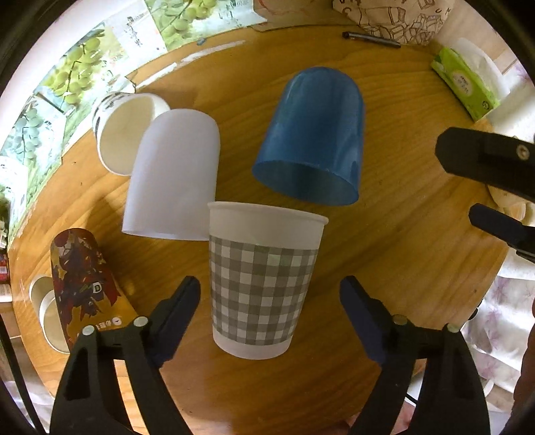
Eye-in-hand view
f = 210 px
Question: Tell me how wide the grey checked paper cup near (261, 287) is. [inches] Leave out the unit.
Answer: 2.1

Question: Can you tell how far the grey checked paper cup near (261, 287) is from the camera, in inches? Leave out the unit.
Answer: 3.6

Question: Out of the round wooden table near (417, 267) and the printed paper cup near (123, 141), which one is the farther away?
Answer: round wooden table

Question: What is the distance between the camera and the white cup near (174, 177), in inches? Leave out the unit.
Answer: 4.4

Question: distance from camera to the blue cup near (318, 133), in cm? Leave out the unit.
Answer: 10.4

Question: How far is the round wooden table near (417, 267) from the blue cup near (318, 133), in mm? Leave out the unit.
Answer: 152

